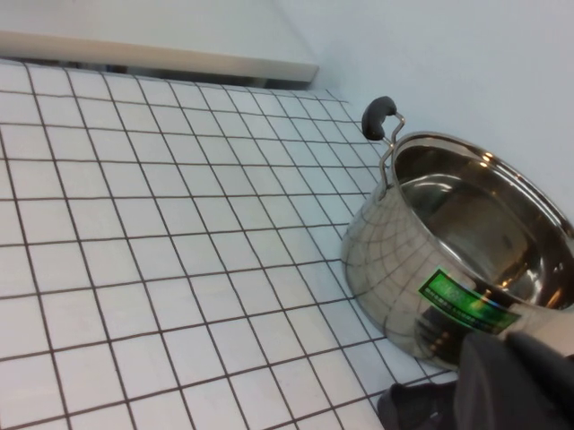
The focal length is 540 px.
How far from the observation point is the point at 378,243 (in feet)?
1.69

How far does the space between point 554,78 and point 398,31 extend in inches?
9.73

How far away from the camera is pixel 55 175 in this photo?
506mm

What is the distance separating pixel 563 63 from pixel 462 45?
13.7 cm

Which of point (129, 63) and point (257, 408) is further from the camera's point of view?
point (129, 63)

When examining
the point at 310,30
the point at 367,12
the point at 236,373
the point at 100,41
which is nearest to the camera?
the point at 236,373

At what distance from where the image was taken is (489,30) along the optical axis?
2.164ft

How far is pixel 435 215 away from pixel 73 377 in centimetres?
44.1

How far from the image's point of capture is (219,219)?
1.823 feet

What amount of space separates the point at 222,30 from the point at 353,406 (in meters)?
0.63

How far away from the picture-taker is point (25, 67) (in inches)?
23.44

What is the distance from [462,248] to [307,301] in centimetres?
23.7

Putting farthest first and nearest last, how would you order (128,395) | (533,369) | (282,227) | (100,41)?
(100,41), (282,227), (128,395), (533,369)

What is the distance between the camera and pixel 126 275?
18.16 inches

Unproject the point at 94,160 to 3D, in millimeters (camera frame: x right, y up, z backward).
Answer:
(-188, 65, -540)

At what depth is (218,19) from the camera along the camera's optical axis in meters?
0.88

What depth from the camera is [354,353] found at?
19.86 inches

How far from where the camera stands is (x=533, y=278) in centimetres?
60.0

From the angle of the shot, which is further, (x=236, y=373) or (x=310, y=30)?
(x=310, y=30)

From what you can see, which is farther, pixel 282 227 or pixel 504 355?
pixel 282 227

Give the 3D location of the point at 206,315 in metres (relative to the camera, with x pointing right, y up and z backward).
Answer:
(-0.067, -0.076, -0.466)

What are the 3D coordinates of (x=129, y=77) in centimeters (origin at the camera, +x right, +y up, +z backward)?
(-18.8, 18.1, -66.1)

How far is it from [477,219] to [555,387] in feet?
1.92
